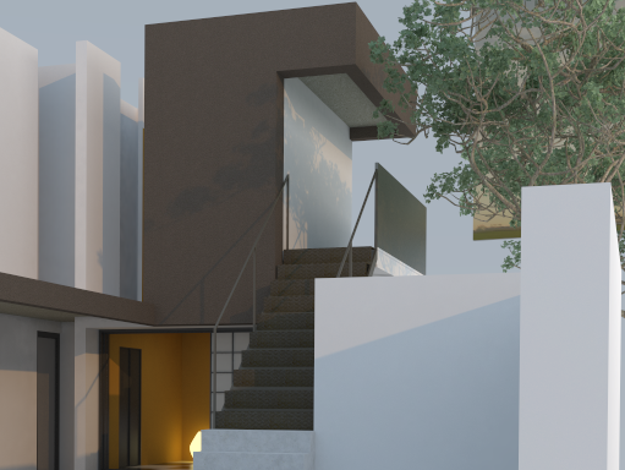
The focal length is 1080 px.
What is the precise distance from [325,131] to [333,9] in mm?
2458

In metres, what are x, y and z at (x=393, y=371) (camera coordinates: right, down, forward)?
(0.78, 1.31, 10.42)

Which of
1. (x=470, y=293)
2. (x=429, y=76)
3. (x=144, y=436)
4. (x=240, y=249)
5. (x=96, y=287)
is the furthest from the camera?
(x=144, y=436)

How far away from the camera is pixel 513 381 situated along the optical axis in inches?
397

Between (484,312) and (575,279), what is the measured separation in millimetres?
4165

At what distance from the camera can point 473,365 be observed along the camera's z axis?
1021 cm

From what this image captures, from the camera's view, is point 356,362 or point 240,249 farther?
point 240,249

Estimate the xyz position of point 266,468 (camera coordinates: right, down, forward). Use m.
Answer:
(-0.45, 2.24, 10.27)

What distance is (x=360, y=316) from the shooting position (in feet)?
34.8

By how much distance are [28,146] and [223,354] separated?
12.5 feet

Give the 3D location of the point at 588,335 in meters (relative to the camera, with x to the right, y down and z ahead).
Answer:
(1.54, 0.56, 6.05)

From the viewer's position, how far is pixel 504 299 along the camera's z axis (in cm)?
1022

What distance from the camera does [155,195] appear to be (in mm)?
13797

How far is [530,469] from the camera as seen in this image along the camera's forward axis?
6.03 metres

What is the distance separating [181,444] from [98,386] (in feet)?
9.65

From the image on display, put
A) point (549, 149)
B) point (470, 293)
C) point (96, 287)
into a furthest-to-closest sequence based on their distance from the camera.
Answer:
point (96, 287) → point (549, 149) → point (470, 293)

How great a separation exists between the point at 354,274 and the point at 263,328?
133cm

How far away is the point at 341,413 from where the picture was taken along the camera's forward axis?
10510 millimetres

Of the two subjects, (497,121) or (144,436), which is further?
(144,436)

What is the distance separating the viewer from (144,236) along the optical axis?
542 inches

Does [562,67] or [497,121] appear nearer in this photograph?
[562,67]

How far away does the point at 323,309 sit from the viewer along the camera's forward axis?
10.7m

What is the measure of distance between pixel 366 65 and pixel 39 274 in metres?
5.46
